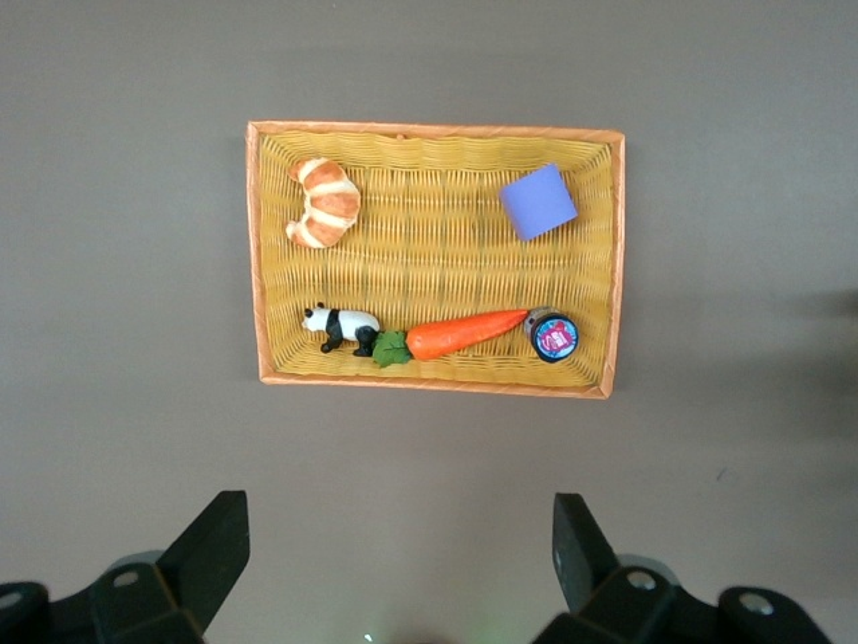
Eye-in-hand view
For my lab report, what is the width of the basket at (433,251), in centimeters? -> Approximately 28.1 cm.
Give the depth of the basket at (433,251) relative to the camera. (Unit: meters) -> 0.613 m or so.
